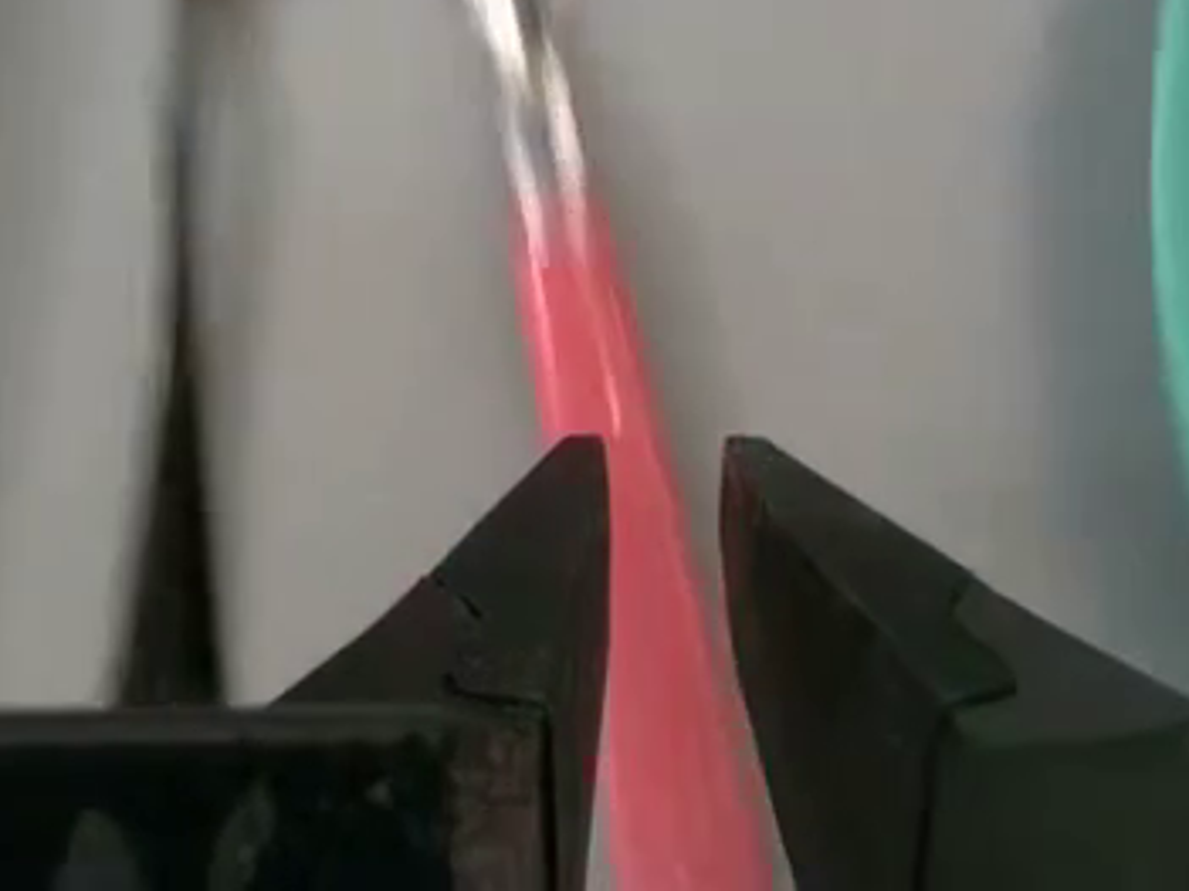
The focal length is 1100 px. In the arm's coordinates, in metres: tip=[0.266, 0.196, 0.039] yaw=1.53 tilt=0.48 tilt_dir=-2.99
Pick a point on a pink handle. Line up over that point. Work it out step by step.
Pink handle: at (679, 774)
Spot straight below the gripper: (670, 469)
Gap right in the image ≈ 0.001 m
Gap up in the image ≈ -0.039 m
Image right, in the arm's axes = (cos(yaw), sin(yaw)) = (cos(1.53), sin(1.53)) = (0.041, 0.999)
Image up, in the arm's axes = (-sin(yaw), cos(yaw)) = (-0.999, 0.041)
Move = gap right * image right + gap up * image up = 0.001 * (0.041, 0.999) + (-0.039) * (-0.999, 0.041) = (0.039, -0.001) m
Goal = tip + move = (0.266, 0.196) + (0.039, -0.001) = (0.305, 0.195) m
Length of the move = sqrt(0.039^2 + (-0.001)^2) = 0.039 m
Lined up before moving (within 0.02 m)? 0.039 >= 0.02, so no
